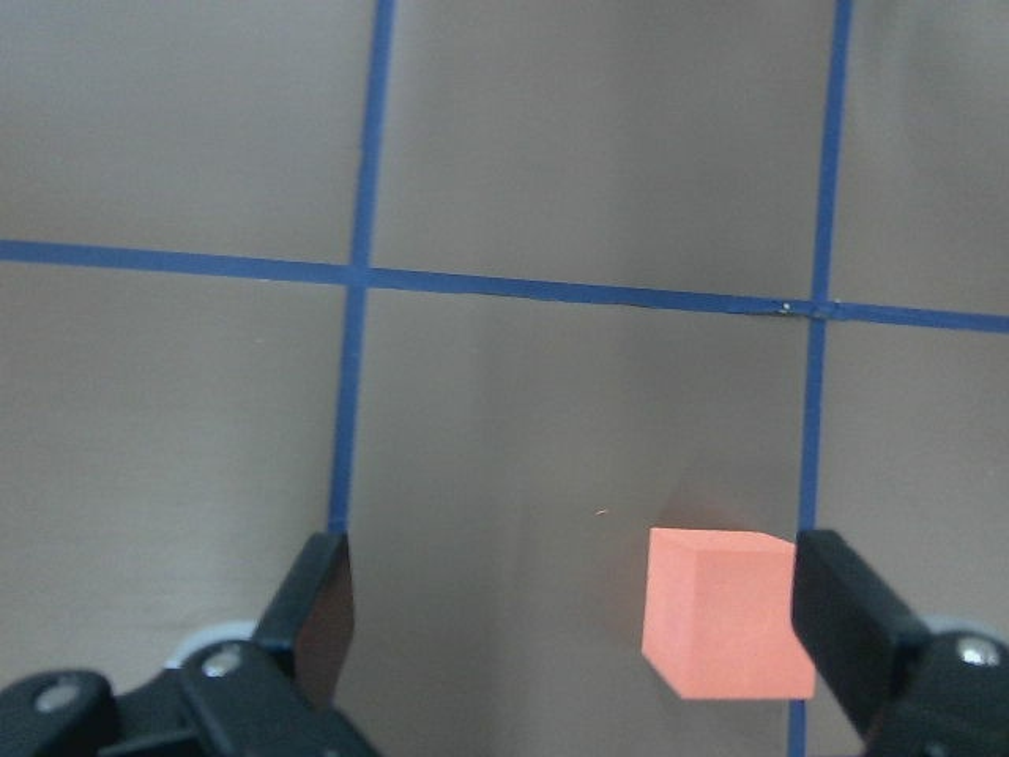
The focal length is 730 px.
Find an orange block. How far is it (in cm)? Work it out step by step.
Position in the image: (719, 639)
Edges: (728, 532), (728, 697)
Size in pixels = 697 - 532 = 165 px
True size ~ 7.5 cm
Depth = focal length * true size / size in pixels = 730 * 7.5 / 165 = 33.2 cm
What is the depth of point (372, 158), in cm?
36.2
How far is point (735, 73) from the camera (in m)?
0.39
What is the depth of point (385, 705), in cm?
33.9
